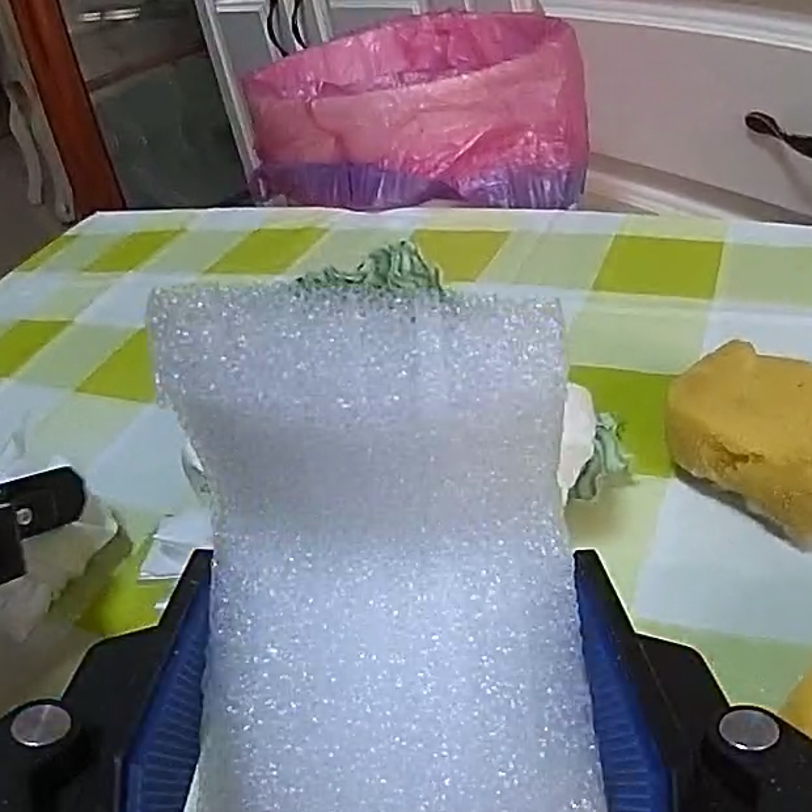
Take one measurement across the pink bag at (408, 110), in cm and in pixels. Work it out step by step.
Actual span: about 21.7 cm
Endpoints: (249, 111), (586, 109)
Span in pixels = sqrt((586 - 249)^2 + (111 - 109)^2) = 337 px
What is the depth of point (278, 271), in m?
0.437
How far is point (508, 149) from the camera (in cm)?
47.5
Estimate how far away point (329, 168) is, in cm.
48.8
